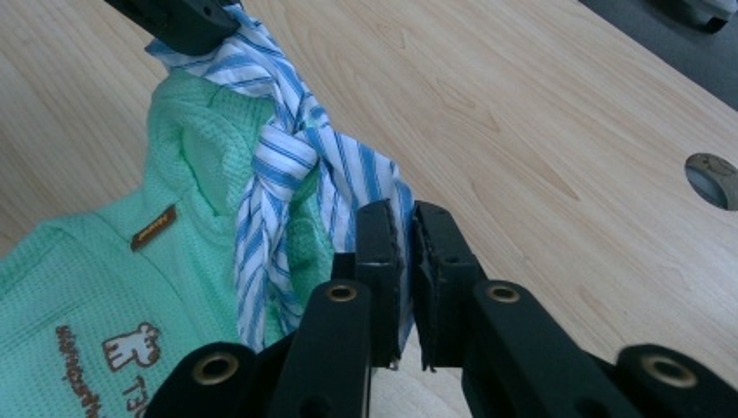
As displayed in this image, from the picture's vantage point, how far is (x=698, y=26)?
120.9cm

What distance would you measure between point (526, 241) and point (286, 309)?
0.173 meters

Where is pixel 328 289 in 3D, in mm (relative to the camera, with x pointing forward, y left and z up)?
(71, 7, -15)

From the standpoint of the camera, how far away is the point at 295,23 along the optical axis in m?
0.290

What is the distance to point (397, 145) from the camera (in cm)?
25.2

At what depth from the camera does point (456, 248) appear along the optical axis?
0.267 feet

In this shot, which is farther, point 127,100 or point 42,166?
point 127,100

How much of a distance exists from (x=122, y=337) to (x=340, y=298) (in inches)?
6.64

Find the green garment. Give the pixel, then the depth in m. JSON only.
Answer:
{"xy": [79, 295], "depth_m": 0.189}

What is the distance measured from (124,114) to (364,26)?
183 mm

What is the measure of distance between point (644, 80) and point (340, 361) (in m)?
0.370

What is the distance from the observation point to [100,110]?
0.770 feet

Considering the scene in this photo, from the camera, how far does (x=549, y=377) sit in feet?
0.169

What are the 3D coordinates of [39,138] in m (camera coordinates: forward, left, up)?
(0.222, 0.194, 0.042)

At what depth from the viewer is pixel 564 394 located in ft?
0.159

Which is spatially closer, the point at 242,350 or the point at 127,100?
the point at 242,350

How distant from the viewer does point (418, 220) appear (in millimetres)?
97

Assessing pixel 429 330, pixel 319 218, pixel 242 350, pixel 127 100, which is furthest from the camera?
pixel 127 100
